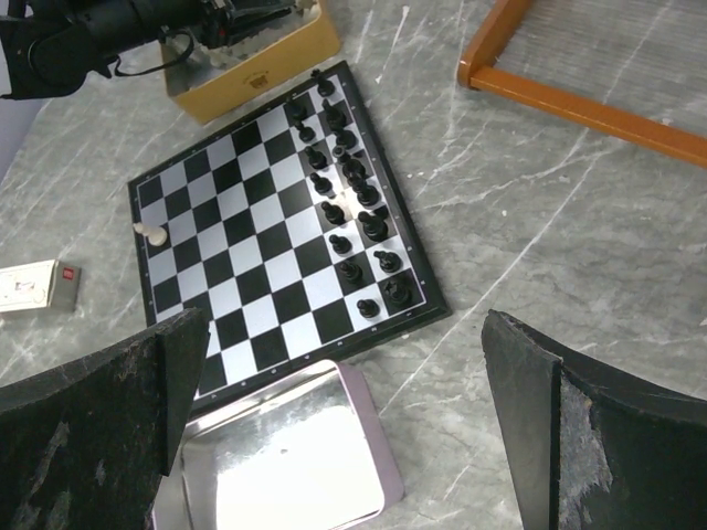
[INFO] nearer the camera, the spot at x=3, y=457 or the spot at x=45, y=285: the spot at x=3, y=457
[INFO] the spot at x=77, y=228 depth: 58.3 cm
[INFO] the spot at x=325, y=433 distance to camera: 39.7 cm
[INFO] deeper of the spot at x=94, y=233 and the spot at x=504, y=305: the spot at x=94, y=233
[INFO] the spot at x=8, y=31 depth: 36.4 cm
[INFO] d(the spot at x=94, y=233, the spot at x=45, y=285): 8.0 cm
